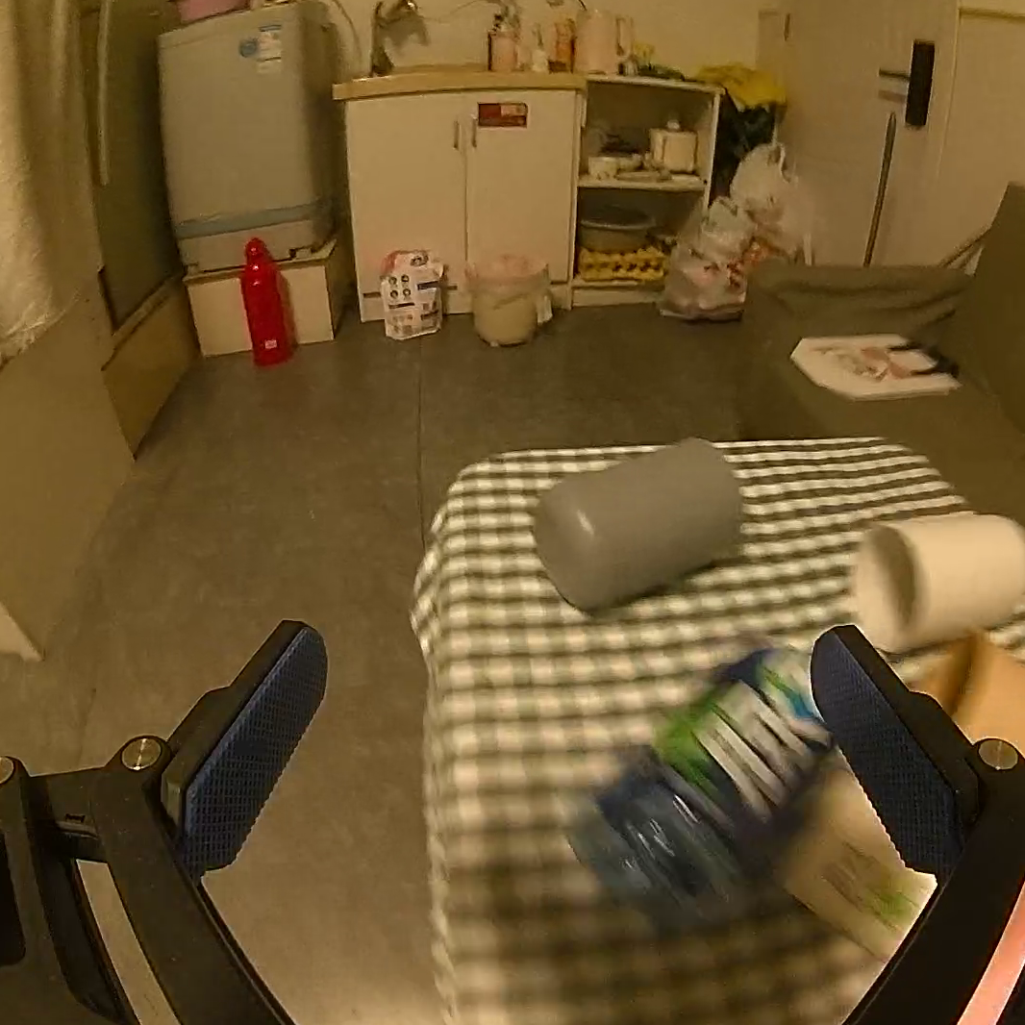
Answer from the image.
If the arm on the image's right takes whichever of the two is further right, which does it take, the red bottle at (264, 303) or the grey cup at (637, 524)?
the grey cup
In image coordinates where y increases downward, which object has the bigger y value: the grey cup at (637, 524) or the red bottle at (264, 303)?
the grey cup
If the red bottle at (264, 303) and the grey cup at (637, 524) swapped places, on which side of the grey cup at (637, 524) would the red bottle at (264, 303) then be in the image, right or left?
right
